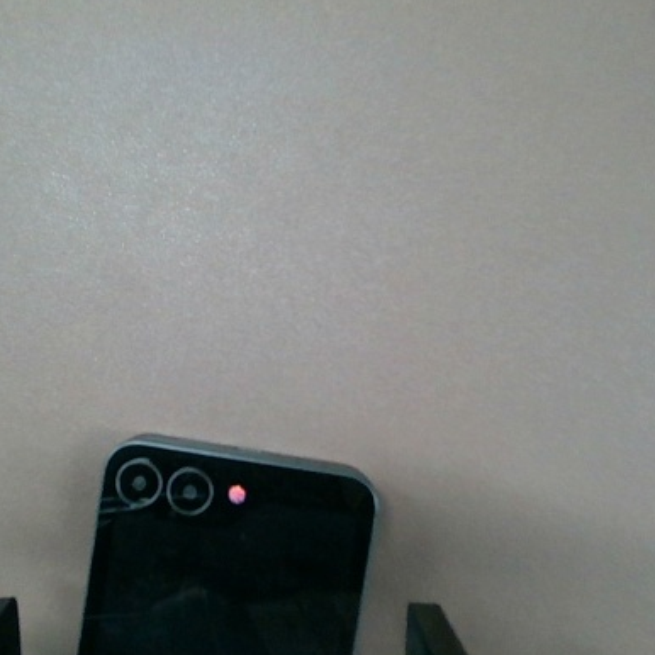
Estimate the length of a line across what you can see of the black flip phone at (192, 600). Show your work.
Real size ≈ 6.9 cm
Opposite edges: (88, 584), (354, 626)
Size in pixels = √((354 - 88)² + (626 - 584)²) = 269 px
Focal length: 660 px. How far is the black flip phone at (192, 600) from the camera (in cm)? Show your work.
Distance from the camera = focal length · real size / size in pixels = 660 · 6.9 / 269 = 16.9 cm
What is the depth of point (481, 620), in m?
0.178
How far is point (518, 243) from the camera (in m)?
0.176
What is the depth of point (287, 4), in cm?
17.6
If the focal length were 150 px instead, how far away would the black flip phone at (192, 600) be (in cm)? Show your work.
Distance from the camera = focal length · real size / size in pixels = 150 · 6.9 / 269 = 3.8 cm
